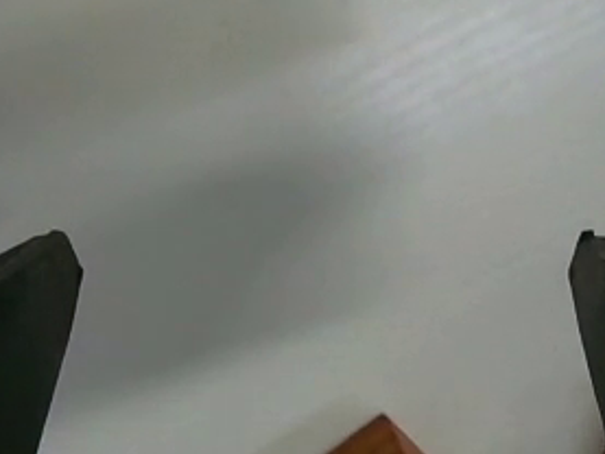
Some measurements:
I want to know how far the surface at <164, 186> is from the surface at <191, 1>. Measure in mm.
43 mm.
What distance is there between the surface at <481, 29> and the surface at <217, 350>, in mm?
102 mm.
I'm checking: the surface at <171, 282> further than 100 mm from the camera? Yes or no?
Yes.
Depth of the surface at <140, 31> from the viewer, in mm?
176 mm.
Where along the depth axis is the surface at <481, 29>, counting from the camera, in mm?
195 mm.
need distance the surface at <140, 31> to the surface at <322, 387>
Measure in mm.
109 mm.
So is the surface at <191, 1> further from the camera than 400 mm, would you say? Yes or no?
No.
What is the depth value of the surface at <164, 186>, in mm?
195 mm.
